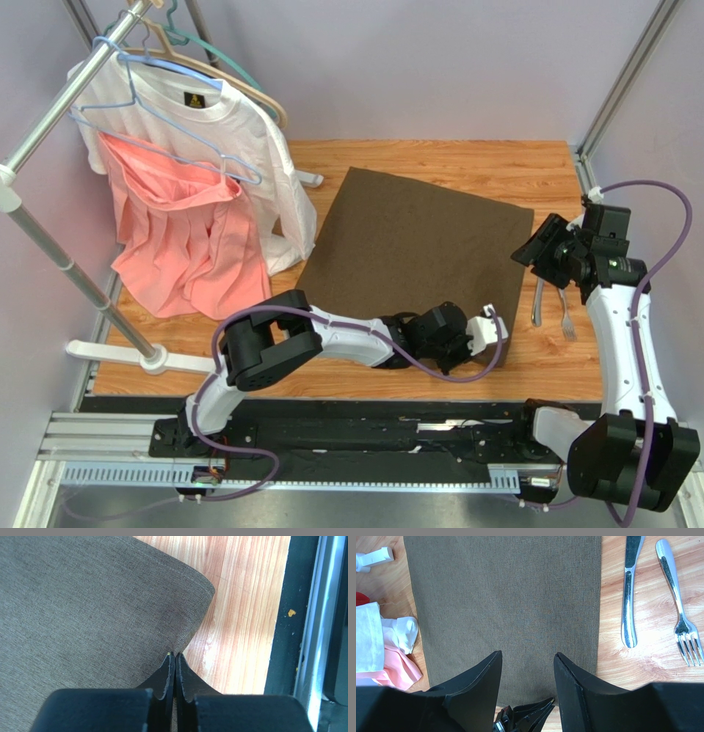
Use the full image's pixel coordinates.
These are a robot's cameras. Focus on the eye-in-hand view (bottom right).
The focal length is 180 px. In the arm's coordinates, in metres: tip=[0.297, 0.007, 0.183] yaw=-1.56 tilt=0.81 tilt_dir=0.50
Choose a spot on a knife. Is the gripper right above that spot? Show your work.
Knife: at (629, 597)
Where the gripper would land: (573, 626)
Error right in the image: about 0.079 m
Error up in the image: about 0.048 m
Image right, in the arm's axes = (cos(yaw), sin(yaw)) = (cos(-1.56), sin(-1.56)) = (0.011, -1.000)
Image up, in the arm's axes = (-sin(yaw), cos(yaw)) = (1.000, 0.011)
Move = error right * image right + error up * image up = 0.079 * (0.011, -1.000) + 0.048 * (1.000, 0.011) = (0.049, -0.078) m
Target = tip + move = (0.297, 0.007) + (0.049, -0.078) = (0.346, -0.071) m
Distance to move = sqrt(0.049^2 + (-0.078)^2) = 0.092 m
Lined up (within 0.02 m)? 0.092 >= 0.02, so no
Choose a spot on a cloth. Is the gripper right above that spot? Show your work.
Cloth: at (507, 597)
Where the gripper would land: (573, 626)
Error right in the image: about -0.130 m
Error up in the image: about 0.051 m
Image right, in the arm's axes = (cos(yaw), sin(yaw)) = (cos(-1.56), sin(-1.56)) = (0.011, -1.000)
Image up, in the arm's axes = (-sin(yaw), cos(yaw)) = (1.000, 0.011)
Move = error right * image right + error up * image up = -0.130 * (0.011, -1.000) + 0.051 * (1.000, 0.011) = (0.050, 0.131) m
Target = tip + move = (0.297, 0.007) + (0.050, 0.131) = (0.347, 0.138) m
Distance to move = sqrt(0.050^2 + 0.131^2) = 0.140 m
Lined up (within 0.02 m)? 0.140 >= 0.02, so no
